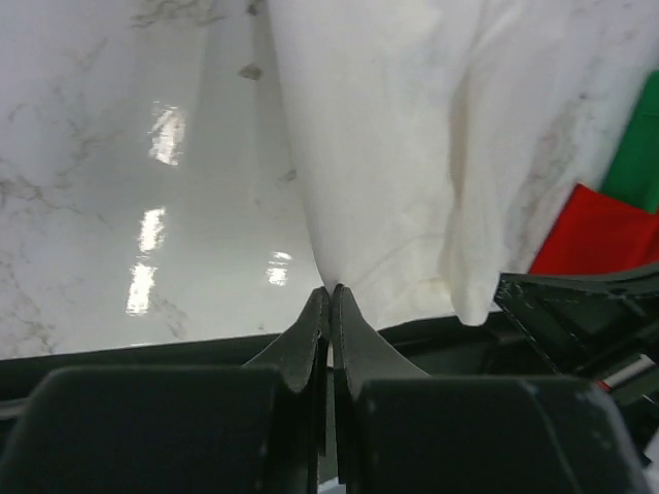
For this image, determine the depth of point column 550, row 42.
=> Depth: 31.2 centimetres.
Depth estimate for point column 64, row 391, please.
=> It's about 3.3 centimetres away.
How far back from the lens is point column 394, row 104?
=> I'd say 23.5 centimetres.
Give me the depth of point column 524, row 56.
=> Maybe 29.8 centimetres.
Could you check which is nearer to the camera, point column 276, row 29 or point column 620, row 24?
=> Pretty sure it's point column 276, row 29.
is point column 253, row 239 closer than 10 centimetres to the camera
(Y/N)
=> N.
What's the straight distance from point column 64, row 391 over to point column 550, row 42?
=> approx 38.0 centimetres
